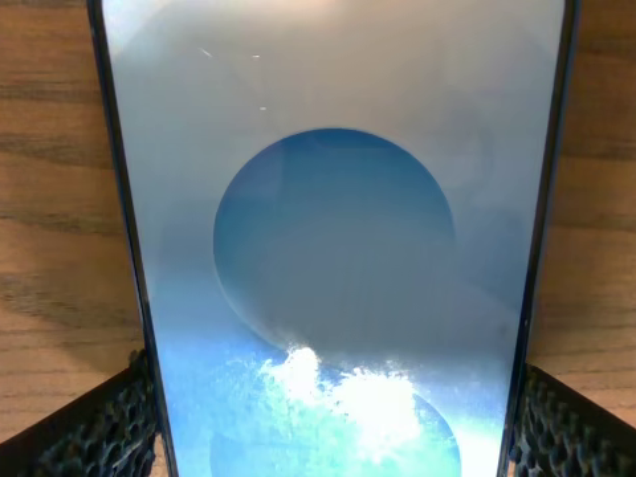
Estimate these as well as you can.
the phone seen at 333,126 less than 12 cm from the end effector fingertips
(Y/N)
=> Y
